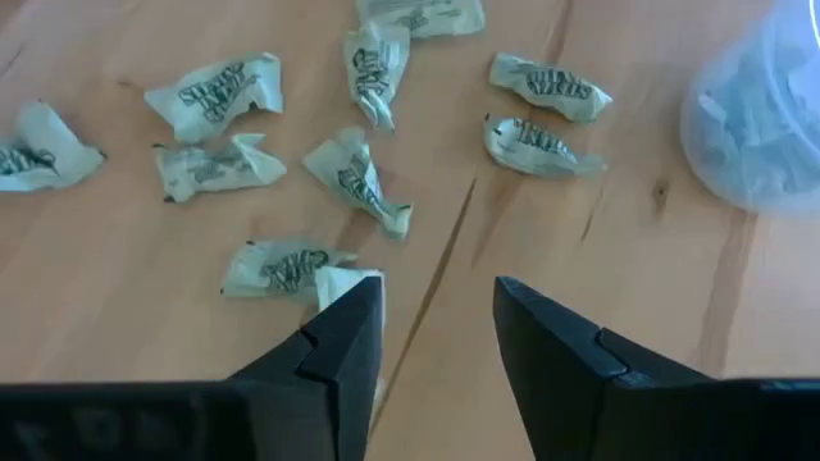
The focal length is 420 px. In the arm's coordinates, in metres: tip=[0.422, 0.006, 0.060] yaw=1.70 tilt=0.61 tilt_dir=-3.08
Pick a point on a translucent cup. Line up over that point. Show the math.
Translucent cup: at (750, 117)
Going straight down, the gripper lands at: (425, 312)
Gap right in the picture ≈ 0.126 m
Gap up in the picture ≈ 0.073 m
Picture right, in the arm's axes = (cos(yaw), sin(yaw)) = (cos(1.70), sin(1.70)) = (-0.129, 0.992)
Picture up, in the arm's axes = (-sin(yaw), cos(yaw)) = (-0.992, -0.129)
Move = gap right × picture right + gap up × picture up = 0.126 × (-0.129, 0.992) + 0.073 × (-0.992, -0.129) = (-0.089, 0.116) m
New position = tip + move = (0.422, 0.006) + (-0.089, 0.116) = (0.333, 0.122) m
Length of the move = √((-0.089)² + 0.116²) = 0.146 m
Lined up before moving (within 0.02 m)? 0.146 ≥ 0.02, so no
